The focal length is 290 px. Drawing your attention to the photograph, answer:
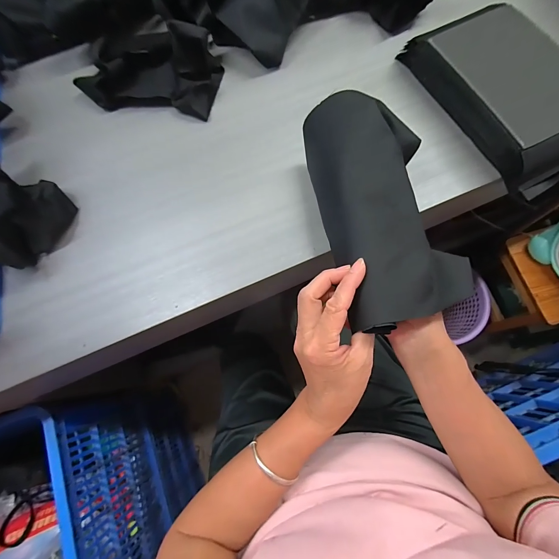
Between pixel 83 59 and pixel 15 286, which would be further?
pixel 83 59

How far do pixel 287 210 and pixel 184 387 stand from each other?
82.9 centimetres

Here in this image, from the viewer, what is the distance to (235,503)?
285 mm

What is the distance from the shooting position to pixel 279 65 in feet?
1.639

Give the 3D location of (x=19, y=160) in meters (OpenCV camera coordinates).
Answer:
(-0.419, -0.191, 0.465)

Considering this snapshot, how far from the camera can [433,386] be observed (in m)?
0.293

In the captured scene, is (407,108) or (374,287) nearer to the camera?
(374,287)

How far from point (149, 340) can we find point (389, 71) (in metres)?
0.610

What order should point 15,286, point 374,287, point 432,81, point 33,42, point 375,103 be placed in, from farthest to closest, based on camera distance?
point 33,42 → point 432,81 → point 15,286 → point 375,103 → point 374,287

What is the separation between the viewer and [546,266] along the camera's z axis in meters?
0.682

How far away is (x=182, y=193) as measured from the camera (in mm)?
461

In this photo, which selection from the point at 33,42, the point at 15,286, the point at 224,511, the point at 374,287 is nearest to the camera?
the point at 374,287

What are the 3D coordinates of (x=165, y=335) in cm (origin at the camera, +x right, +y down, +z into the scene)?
(-18.8, 9.2, 47.7)

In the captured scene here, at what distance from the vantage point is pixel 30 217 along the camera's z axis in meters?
0.395

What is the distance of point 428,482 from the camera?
32.0 cm

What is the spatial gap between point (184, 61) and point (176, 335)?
444 mm

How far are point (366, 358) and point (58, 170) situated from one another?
1.724 feet

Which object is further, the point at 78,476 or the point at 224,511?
the point at 78,476

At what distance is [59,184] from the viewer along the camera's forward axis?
0.435m

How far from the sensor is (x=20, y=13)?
1.578ft

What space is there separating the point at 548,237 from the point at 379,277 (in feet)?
2.179

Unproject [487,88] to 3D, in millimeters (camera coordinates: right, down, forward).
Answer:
(353, -324, 490)

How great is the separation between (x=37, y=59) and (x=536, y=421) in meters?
1.169
